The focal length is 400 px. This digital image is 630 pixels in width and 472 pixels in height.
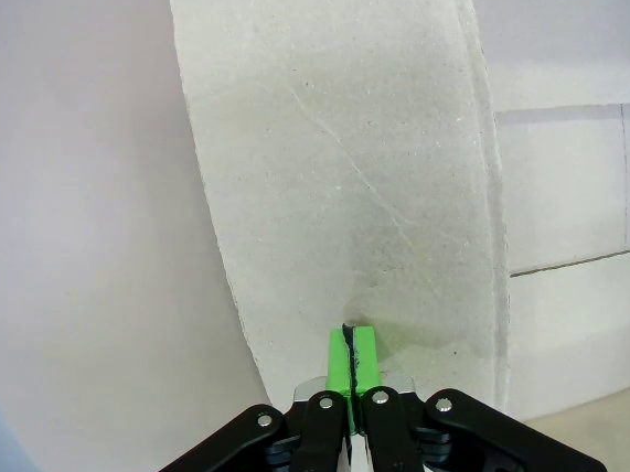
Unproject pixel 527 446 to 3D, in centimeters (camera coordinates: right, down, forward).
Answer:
(5.2, 5.1, 7.8)

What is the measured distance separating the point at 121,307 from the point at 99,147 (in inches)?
4.27

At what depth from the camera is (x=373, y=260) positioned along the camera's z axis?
14.6 cm

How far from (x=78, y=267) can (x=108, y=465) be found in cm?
21.6

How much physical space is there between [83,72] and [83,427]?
301mm

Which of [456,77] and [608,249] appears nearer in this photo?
[456,77]

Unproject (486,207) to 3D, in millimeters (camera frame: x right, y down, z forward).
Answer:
(61, -10, 133)

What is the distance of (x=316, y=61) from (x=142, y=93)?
0.132 metres

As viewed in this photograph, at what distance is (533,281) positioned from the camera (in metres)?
0.216

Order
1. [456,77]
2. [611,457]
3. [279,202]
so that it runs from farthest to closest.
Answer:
[611,457]
[279,202]
[456,77]

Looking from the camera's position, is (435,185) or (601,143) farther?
(601,143)

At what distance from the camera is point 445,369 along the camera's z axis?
0.508 feet

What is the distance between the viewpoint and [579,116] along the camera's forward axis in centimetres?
18.7

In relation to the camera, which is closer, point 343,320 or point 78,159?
point 343,320

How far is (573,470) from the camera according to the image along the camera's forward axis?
6.6 centimetres

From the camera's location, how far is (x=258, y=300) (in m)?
0.160

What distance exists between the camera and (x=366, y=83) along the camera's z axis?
0.418ft

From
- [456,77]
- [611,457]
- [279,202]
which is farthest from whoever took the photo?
[611,457]

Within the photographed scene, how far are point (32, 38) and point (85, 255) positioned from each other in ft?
0.525

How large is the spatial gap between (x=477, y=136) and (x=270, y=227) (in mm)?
82

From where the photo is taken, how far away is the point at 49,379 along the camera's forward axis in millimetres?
284

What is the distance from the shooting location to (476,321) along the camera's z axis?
0.147 meters

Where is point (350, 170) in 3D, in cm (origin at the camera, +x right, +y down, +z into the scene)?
(1.2, -2.3, 13.8)
